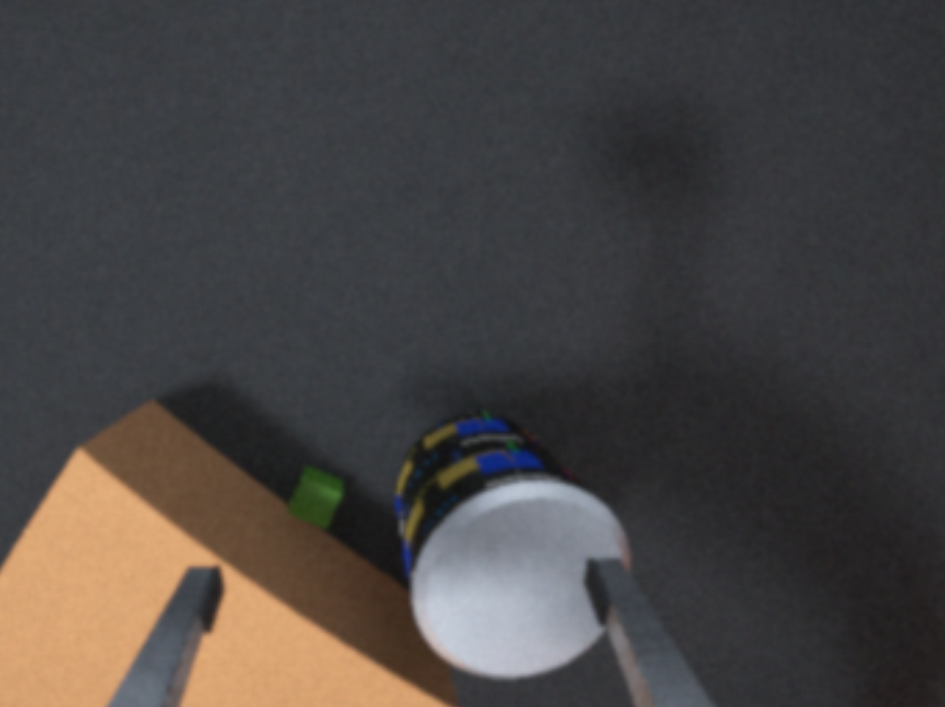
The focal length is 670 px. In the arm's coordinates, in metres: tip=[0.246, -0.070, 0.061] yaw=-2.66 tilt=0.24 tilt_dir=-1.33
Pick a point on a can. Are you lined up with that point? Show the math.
Can: at (501, 548)
Where the gripper would land: (381, 428)
Offset right in the image ≈ 0.033 m
Offset up in the image ≈ -0.014 m
Image right, in the arm's axes = (cos(yaw), sin(yaw)) = (cos(-2.66), sin(-2.66)) = (-0.886, -0.463)
Image up, in the arm's axes = (-sin(yaw), cos(yaw)) = (0.463, -0.886)
Move = offset right × image right + offset up × image up = 0.033 × (-0.886, -0.463) + (-0.014) × (0.463, -0.886) = (-0.036, -0.003) m
New position = tip + move = (0.246, -0.070) + (-0.036, -0.003) = (0.210, -0.073) m
Length of the move = √((-0.036)² + (-0.003)²) = 0.036 m
Lined up (within 0.02 m)? 0.036 ≥ 0.02, so no
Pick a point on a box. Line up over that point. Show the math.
Box: at (261, 691)
Where the gripper would land: (381, 428)
Offset right in the image ≈ -0.050 m
Offset up in the image ≈ -0.081 m
Image right, in the arm's axes = (cos(yaw), sin(yaw)) = (cos(-2.66), sin(-2.66)) = (-0.886, -0.463)
Image up, in the arm's axes = (-sin(yaw), cos(yaw)) = (0.463, -0.886)
Move = offset right × image right + offset up × image up = -0.050 × (-0.886, -0.463) + (-0.081) × (0.463, -0.886) = (0.007, 0.095) m
New position = tip + move = (0.246, -0.070) + (0.007, 0.095) = (0.253, 0.025) m
Length of the move = √(0.007² + 0.095²) = 0.095 m
Lined up already (within 0.02 m)? 0.095 ≥ 0.02, so no
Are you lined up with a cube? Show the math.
Cube: at (316, 498)
Where the gripper would land: (381, 428)
Offset right in the image ≈ -0.030 m
Offset up in the image ≈ -0.027 m
Image right, in the arm's axes = (cos(yaw), sin(yaw)) = (cos(-2.66), sin(-2.66)) = (-0.886, -0.463)
Image up, in the arm's axes = (-sin(yaw), cos(yaw)) = (0.463, -0.886)
Move = offset right × image right + offset up × image up = -0.030 × (-0.886, -0.463) + (-0.027) × (0.463, -0.886) = (0.014, 0.038) m
New position = tip + move = (0.246, -0.070) + (0.014, 0.038) = (0.260, -0.032) m
Length of the move = √(0.014² + 0.038²) = 0.040 m
Lined up (within 0.02 m)? 0.040 ≥ 0.02, so no
